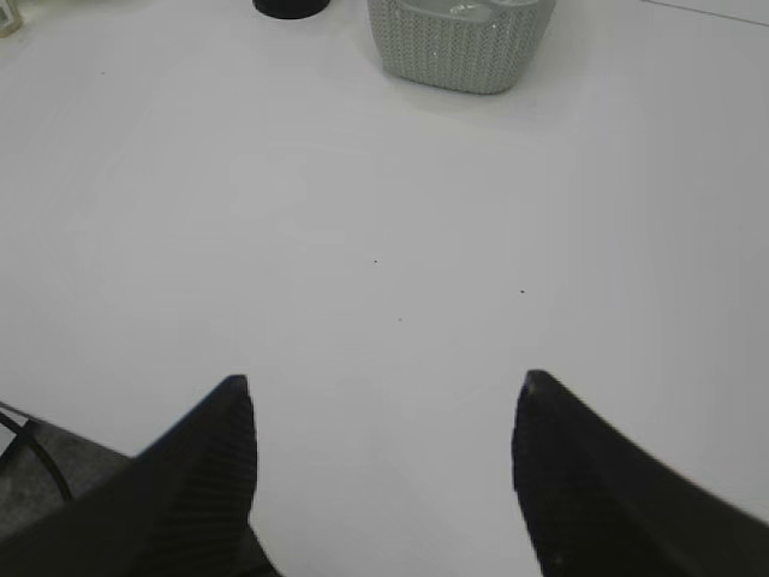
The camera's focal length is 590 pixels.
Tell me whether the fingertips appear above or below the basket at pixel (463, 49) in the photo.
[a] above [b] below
b
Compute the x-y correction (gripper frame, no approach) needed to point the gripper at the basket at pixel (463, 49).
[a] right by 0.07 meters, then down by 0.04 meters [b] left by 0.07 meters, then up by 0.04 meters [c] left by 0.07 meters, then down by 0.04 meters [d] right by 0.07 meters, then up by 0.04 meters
d
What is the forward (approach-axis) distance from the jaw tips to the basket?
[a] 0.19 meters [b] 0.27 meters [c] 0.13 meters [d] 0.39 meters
d
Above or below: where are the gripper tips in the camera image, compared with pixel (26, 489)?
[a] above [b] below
a
